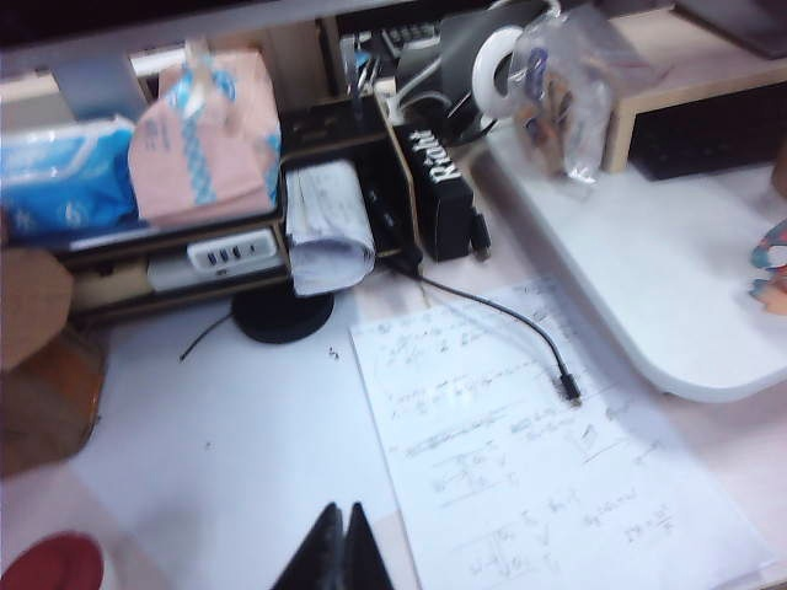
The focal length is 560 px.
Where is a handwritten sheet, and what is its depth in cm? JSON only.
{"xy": [525, 491], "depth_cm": 40.2}
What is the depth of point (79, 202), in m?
0.47
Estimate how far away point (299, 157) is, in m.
0.57
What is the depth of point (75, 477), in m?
0.45
